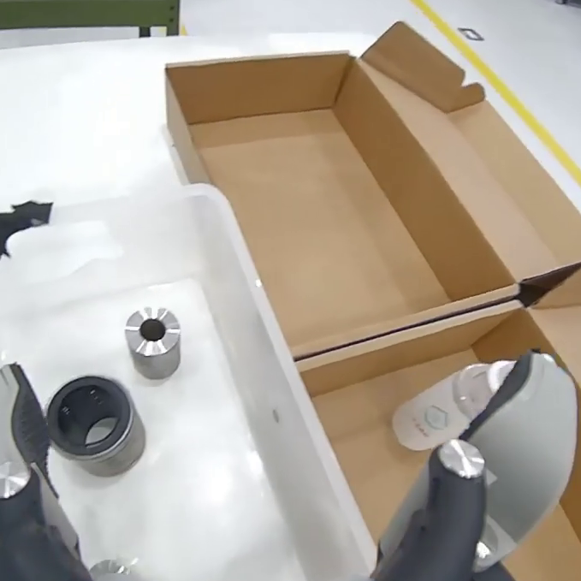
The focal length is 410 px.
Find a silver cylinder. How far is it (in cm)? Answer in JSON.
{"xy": [151, 330], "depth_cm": 29.0}
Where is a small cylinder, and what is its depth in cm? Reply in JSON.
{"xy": [93, 421], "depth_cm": 28.5}
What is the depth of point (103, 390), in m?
0.246
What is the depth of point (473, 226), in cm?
34.9
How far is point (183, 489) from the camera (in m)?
0.290
